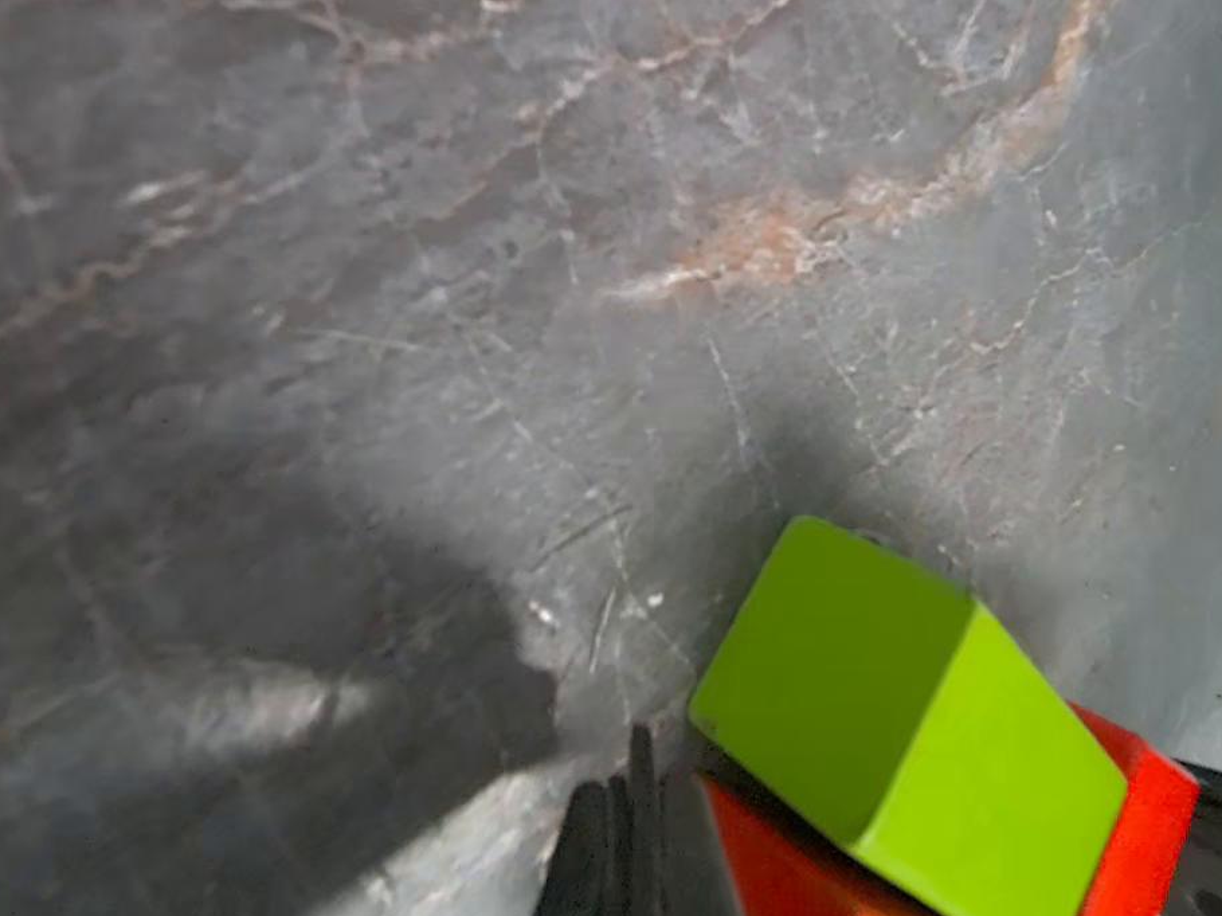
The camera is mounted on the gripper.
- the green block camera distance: 106 mm
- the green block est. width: 30 mm
